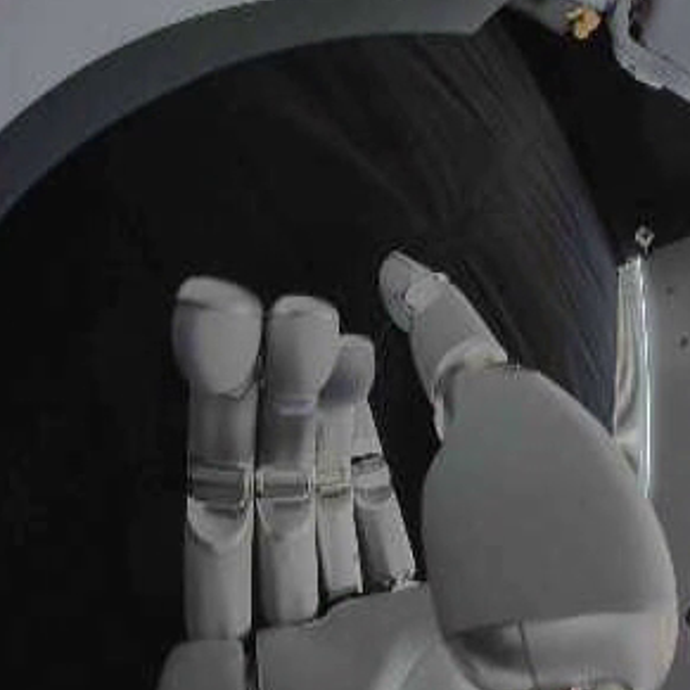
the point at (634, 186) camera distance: 155.4 cm
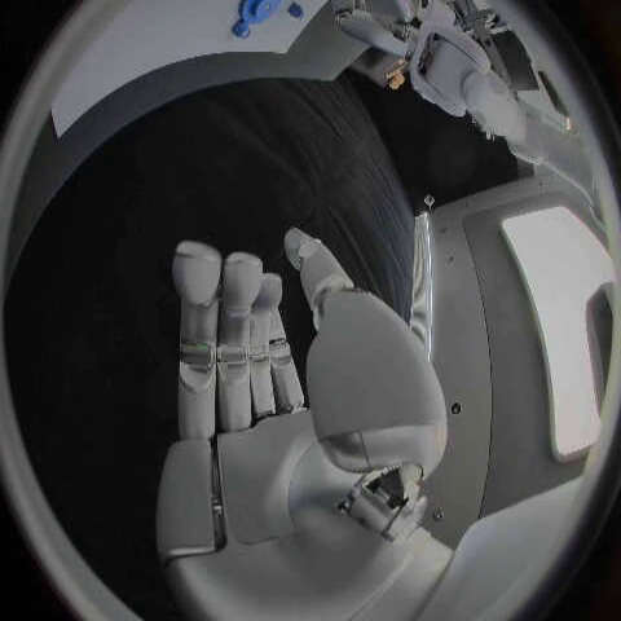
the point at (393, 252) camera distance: 140.3 cm
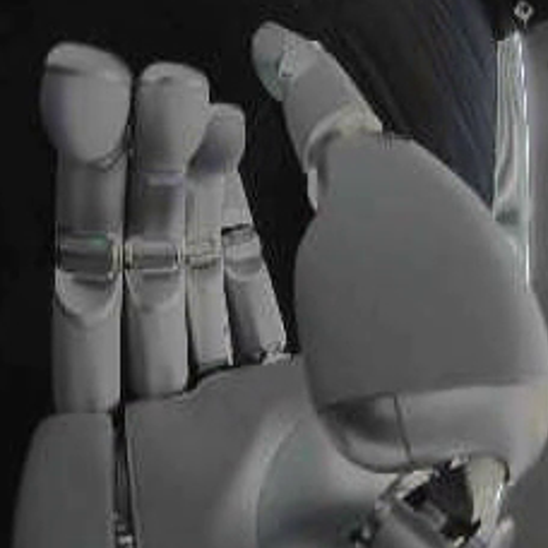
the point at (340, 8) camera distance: 73.1 cm
